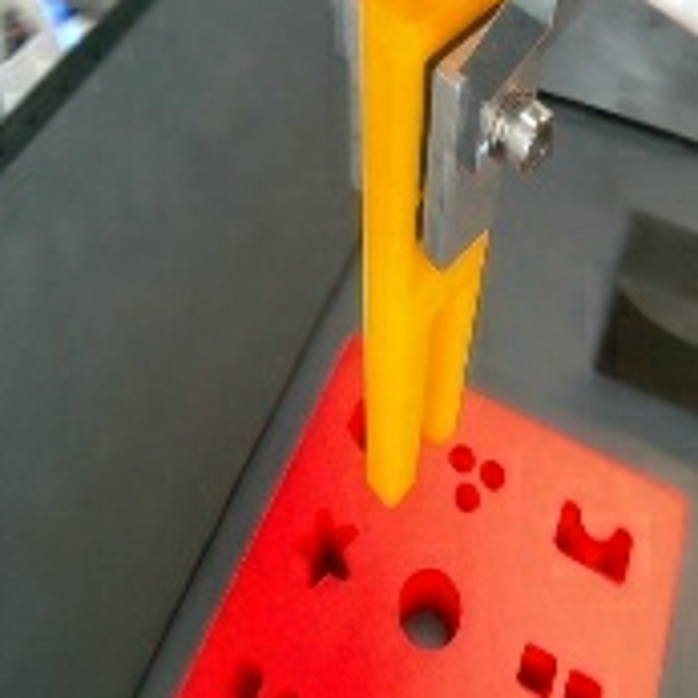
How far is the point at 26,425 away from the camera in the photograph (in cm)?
36.7

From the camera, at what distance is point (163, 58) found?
0.44 meters

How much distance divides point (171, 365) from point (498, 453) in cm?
21.8

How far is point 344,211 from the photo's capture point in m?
0.53

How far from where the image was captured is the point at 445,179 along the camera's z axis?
0.12 m

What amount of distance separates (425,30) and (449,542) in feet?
0.97

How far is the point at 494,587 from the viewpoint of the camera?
1.177 ft

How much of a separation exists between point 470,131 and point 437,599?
1.009ft

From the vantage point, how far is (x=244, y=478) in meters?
0.46

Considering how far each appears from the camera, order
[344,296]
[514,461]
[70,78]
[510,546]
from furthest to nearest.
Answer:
[344,296], [70,78], [514,461], [510,546]

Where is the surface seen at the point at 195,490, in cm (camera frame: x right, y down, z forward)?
(-10.2, 7.0, 42.9)

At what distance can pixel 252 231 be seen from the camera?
47.5cm

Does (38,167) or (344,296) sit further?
(344,296)

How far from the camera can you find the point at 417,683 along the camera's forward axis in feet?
1.11

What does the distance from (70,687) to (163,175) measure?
0.24 meters

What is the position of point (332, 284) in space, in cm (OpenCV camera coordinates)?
(-1.3, -4.0, 51.9)

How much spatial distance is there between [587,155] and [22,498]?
19.89 inches

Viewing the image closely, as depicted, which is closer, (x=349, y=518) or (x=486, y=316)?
(x=349, y=518)

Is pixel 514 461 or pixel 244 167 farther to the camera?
pixel 244 167

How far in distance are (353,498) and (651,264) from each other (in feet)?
0.96

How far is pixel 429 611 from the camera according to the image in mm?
393

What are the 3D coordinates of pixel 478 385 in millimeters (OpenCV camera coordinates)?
(98, 21, 478)

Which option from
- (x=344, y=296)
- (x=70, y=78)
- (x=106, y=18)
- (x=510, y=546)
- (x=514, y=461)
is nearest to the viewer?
(x=510, y=546)
